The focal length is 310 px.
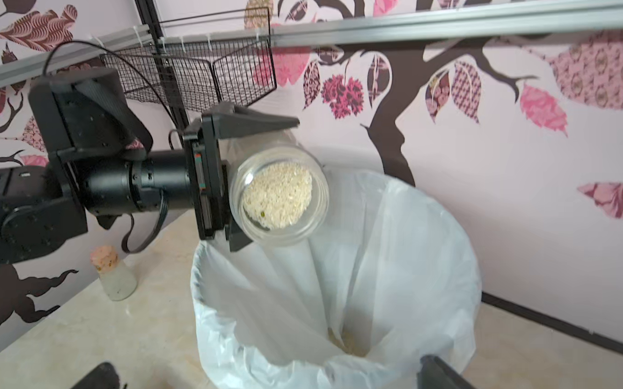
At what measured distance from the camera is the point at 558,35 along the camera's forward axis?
1.402 ft

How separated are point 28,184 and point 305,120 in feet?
1.695

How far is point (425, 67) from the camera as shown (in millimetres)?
512

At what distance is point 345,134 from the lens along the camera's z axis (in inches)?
24.97

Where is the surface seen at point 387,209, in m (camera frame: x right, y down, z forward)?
(0.090, 0.018, 0.397)

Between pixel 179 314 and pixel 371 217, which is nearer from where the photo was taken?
pixel 371 217

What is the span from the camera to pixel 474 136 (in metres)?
0.529

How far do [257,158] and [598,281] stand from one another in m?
0.585

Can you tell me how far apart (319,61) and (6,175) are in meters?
0.499

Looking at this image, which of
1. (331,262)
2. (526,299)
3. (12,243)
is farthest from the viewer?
(526,299)

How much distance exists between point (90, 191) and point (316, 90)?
464 millimetres

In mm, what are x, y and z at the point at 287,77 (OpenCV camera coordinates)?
(-52, -222, 633)

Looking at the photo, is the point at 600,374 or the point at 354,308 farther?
the point at 600,374

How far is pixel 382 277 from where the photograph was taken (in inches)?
16.33

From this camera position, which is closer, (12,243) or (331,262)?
(12,243)

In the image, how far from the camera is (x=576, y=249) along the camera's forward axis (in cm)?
53.6

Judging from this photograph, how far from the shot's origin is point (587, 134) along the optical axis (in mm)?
464

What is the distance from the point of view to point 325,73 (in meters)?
0.592

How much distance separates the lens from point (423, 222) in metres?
0.360

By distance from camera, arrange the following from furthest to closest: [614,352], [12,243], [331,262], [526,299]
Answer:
[526,299]
[614,352]
[331,262]
[12,243]

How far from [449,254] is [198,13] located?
0.657 metres

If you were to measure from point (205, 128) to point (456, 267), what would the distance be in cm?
24.5

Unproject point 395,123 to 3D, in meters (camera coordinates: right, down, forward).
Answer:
(0.143, -0.118, 0.578)
